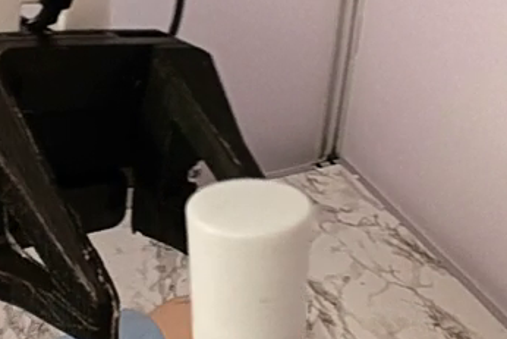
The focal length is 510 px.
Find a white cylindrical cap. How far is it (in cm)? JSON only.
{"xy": [251, 229], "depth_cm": 6.4}
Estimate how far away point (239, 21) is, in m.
0.774
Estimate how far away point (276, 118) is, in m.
0.887
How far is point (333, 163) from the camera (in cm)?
93.3
